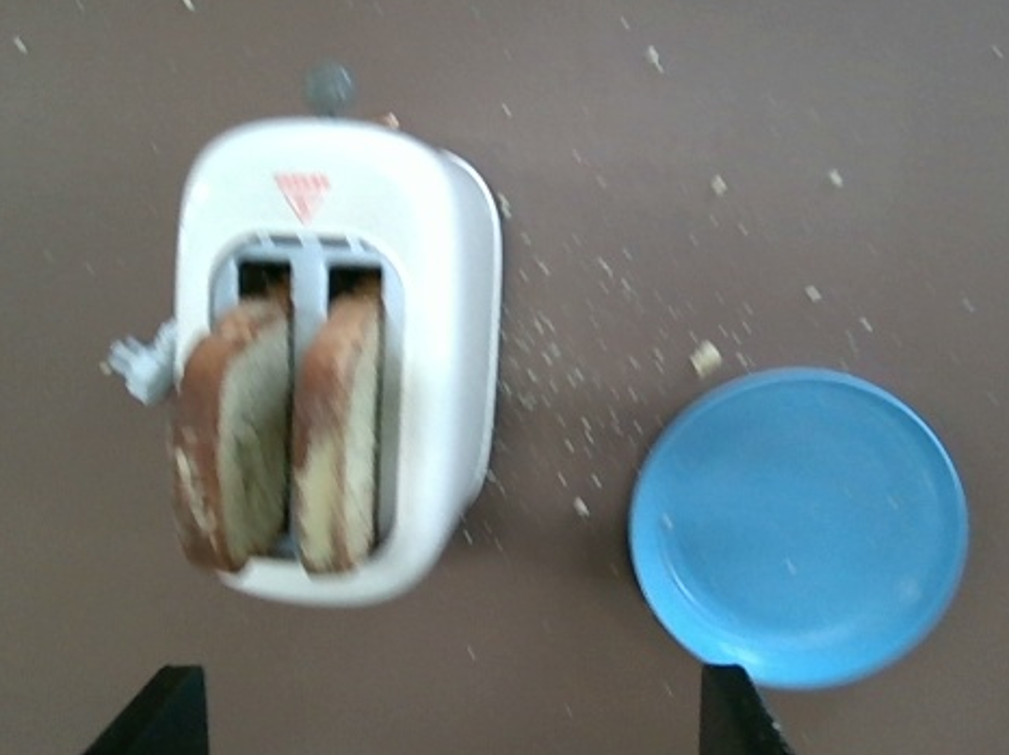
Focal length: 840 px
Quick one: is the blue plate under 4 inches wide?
nope
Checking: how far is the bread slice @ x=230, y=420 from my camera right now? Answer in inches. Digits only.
12.6
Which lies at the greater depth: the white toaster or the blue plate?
blue plate
